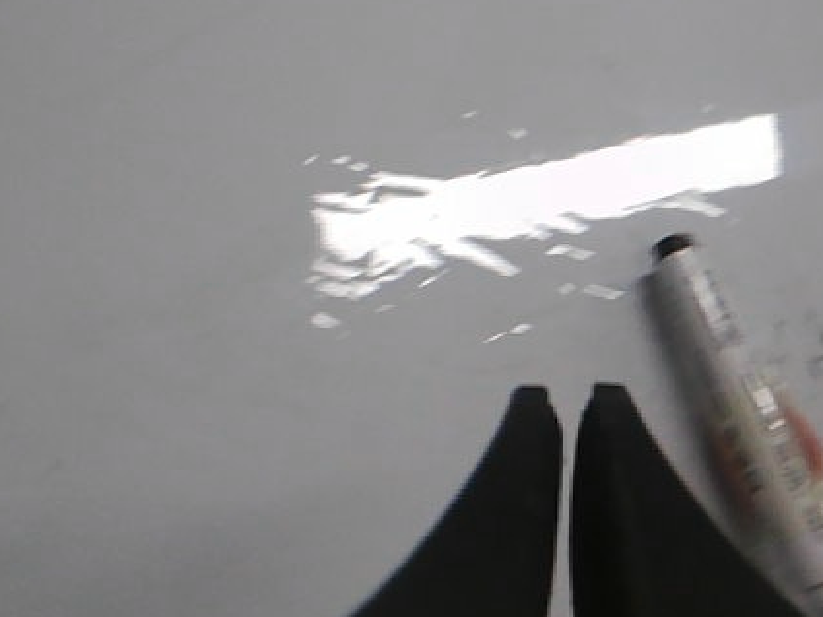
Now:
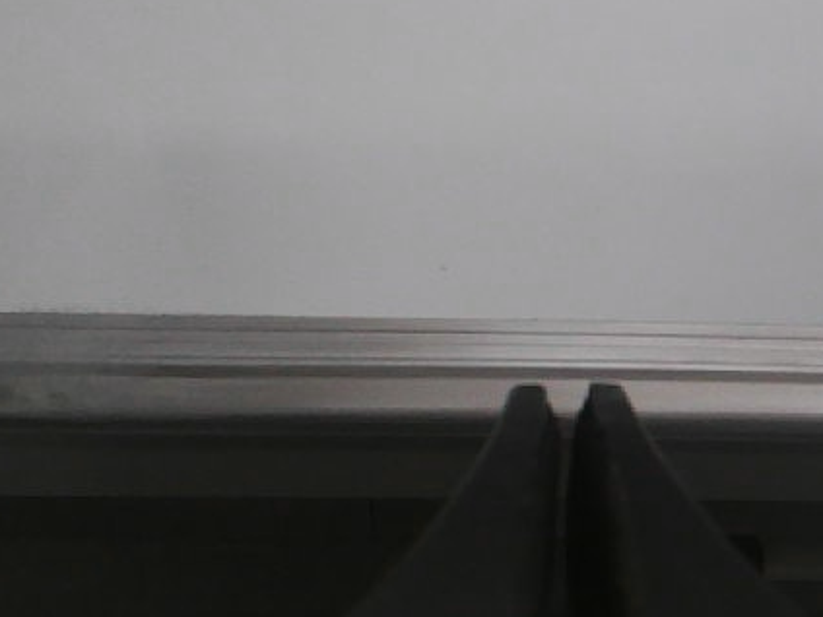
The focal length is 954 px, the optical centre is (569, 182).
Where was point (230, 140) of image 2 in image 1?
out of view
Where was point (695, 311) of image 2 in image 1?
out of view
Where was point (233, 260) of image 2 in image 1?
out of view
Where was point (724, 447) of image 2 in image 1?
out of view
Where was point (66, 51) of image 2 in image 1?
out of view
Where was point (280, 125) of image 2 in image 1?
out of view
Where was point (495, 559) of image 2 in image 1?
on the gripper
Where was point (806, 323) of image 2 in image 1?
out of view
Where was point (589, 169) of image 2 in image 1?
out of view
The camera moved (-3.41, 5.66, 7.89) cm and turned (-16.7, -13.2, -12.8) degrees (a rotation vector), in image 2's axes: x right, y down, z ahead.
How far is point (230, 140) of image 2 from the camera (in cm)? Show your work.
In image 1: out of view, so can't triangulate
Depth by eye ~ 18.6 cm
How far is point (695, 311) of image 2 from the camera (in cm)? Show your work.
In image 1: out of view, so can't triangulate
Depth by eye ~ 18.5 cm
